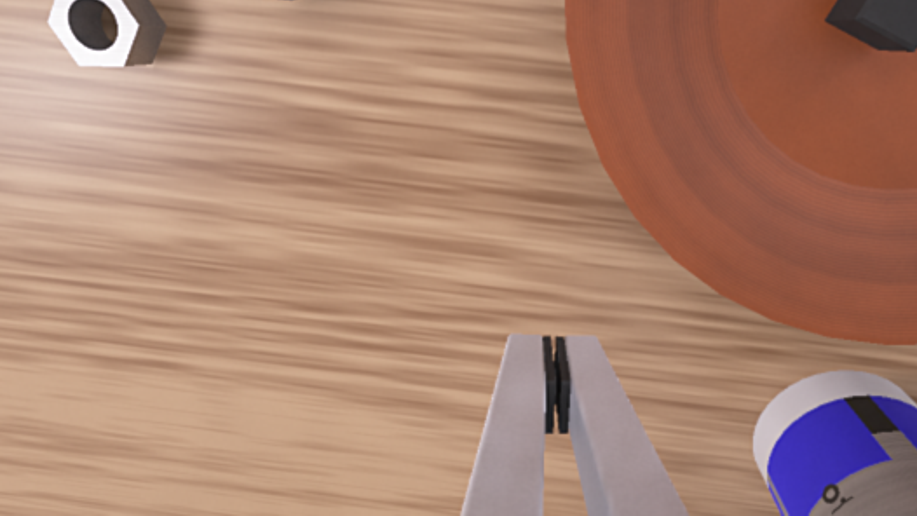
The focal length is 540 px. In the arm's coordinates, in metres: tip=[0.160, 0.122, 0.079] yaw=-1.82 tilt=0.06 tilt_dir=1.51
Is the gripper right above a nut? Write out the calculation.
Nut: at (89, 30)
Going straight down, the gripper lands at: (551, 239)
Offset right in the picture ≈ -0.156 m
Offset up in the picture ≈ 0.067 m
Picture right, in the arm's axes = (cos(yaw), sin(yaw)) = (cos(-1.82), sin(-1.82)) = (-0.247, -0.969)
Picture up, in the arm's axes = (-sin(yaw), cos(yaw)) = (0.969, -0.247)
Move = offset right * picture right + offset up * picture up = -0.156 * (-0.247, -0.969) + 0.067 * (0.969, -0.247) = (0.103, 0.135) m
New position = tip + move = (0.160, 0.122) + (0.103, 0.135) = (0.263, 0.257) m
Distance to move = sqrt(0.103^2 + 0.135^2) = 0.170 m
Lined up (within 0.02 m)? 0.170 >= 0.02, so no
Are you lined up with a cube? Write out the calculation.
Cube: at (893, 0)
Going straight down, the gripper lands at: (551, 239)
Offset right in the picture ≈ 0.088 m
Offset up in the picture ≈ 0.082 m
Picture right, in the arm's axes = (cos(yaw), sin(yaw)) = (cos(-1.82), sin(-1.82)) = (-0.247, -0.969)
Picture up, in the arm's axes = (-sin(yaw), cos(yaw)) = (0.969, -0.247)
Move = offset right * picture right + offset up * picture up = 0.088 * (-0.247, -0.969) + 0.082 * (0.969, -0.247) = (0.058, -0.106) m
New position = tip + move = (0.160, 0.122) + (0.058, -0.106) = (0.218, 0.016) m
Distance to move = sqrt(0.058^2 + (-0.106)^2) = 0.121 m
Lined up (within 0.02 m)? 0.121 >= 0.02, so no
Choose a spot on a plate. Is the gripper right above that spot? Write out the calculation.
Plate: at (828, 121)
Going straight down, the gripper lands at: (551, 239)
Offset right in the picture ≈ 0.087 m
Offset up in the picture ≈ 0.047 m
Picture right, in the arm's axes = (cos(yaw), sin(yaw)) = (cos(-1.82), sin(-1.82)) = (-0.247, -0.969)
Picture up, in the arm's axes = (-sin(yaw), cos(yaw)) = (0.969, -0.247)
Move = offset right * picture right + offset up * picture up = 0.087 * (-0.247, -0.969) + 0.047 * (0.969, -0.247) = (0.024, -0.096) m
New position = tip + move = (0.160, 0.122) + (0.024, -0.096) = (0.184, 0.026) m
Distance to move = sqrt(0.024^2 + (-0.096)^2) = 0.099 m
Lined up (within 0.02 m)? 0.099 >= 0.02, so no
